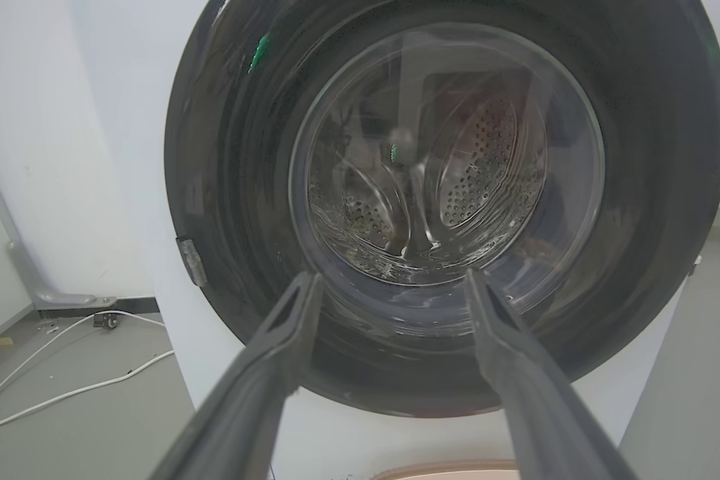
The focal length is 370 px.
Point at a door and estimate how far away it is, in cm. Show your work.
Location: (239, 148)
Edges: (170, 209), (716, 209)
Apparent size = 716 - 170 = 546 px
Physical size ≈ 49.1 cm
Distance from the camera = focal length * physical size / apparent size = 370 * 49.1 / 546 = 33.3 cm
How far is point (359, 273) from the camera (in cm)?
44.4
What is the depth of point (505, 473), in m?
0.471
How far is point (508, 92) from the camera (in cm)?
34.1
